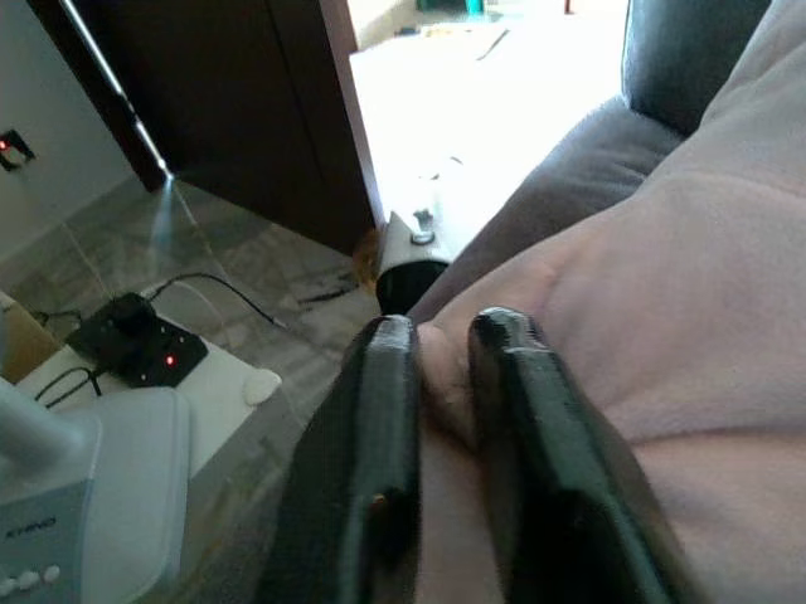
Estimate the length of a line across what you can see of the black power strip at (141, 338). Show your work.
Actual size ≈ 9.4 cm
Endpoints: (116, 375), (158, 316)
Size in the image = √((158 − 116)² + (375 − 316)²) = 72 px
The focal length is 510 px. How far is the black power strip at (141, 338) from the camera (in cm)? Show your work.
Depth = focal length × actual size ÷ size in the image = 510 × 9.4 ÷ 72 = 66.6 cm
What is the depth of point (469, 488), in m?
0.085
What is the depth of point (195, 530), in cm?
54.5
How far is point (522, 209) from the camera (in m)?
0.433
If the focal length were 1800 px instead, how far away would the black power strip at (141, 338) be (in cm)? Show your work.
Depth = focal length × actual size ÷ size in the image = 1800 × 9.4 ÷ 72 = 235.0 cm
